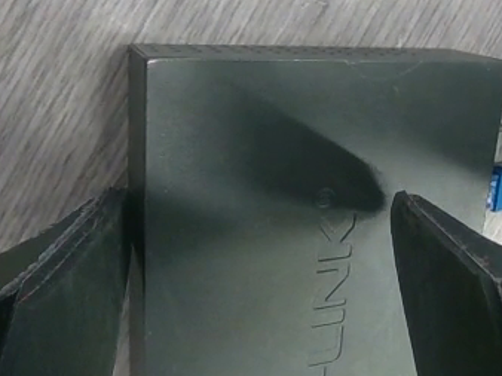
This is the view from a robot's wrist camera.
Question: How far apart sideways are the gripper tips and the dark-grey rectangular switch located at (272, 156), and in what direction?
Answer: right 2 mm

